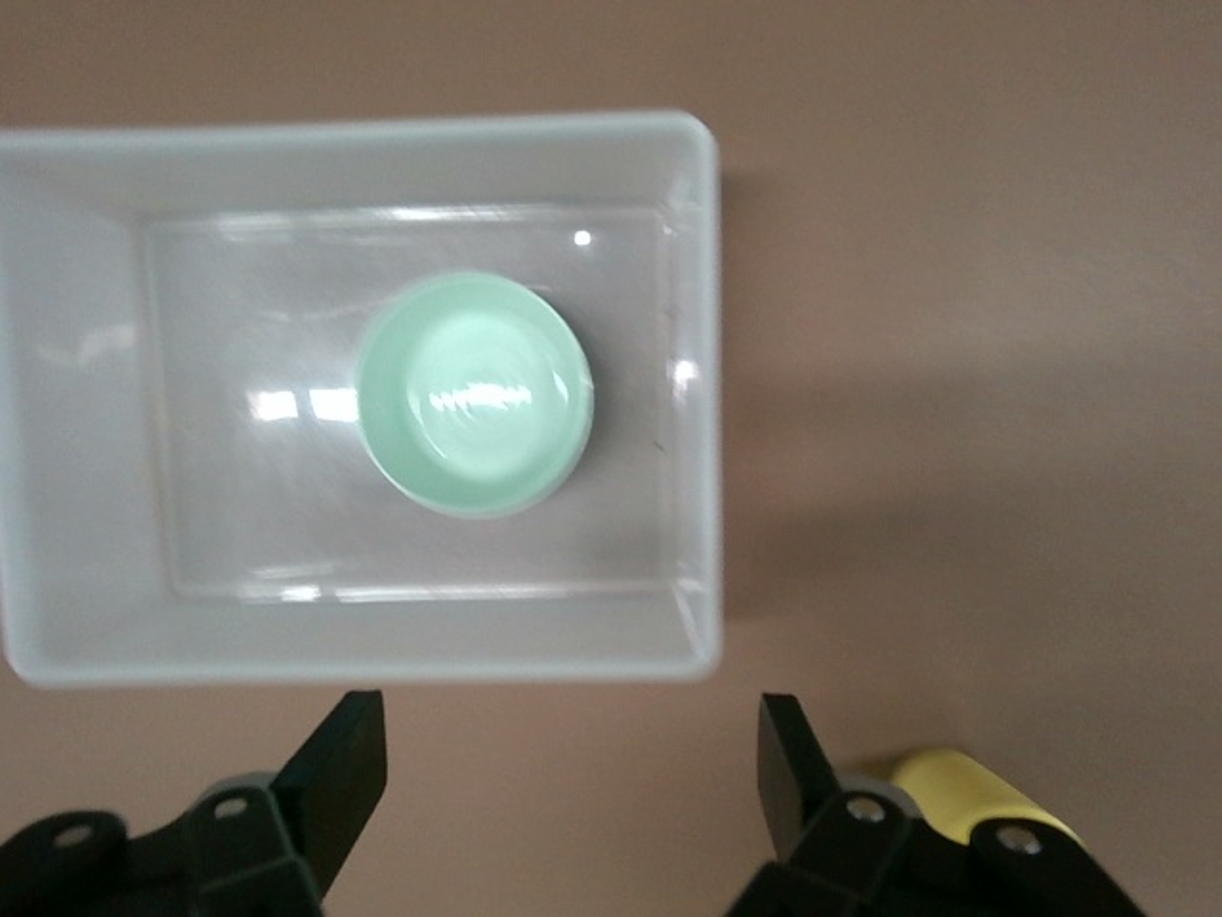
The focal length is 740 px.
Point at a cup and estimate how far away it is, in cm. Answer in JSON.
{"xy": [955, 780], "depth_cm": 39.4}
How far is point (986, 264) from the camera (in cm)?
40.5
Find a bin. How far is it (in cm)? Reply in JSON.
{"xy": [697, 383], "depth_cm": 33.5}
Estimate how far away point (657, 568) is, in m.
0.42
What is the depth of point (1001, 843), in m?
0.10
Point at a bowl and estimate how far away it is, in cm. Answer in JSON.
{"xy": [474, 392], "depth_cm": 41.6}
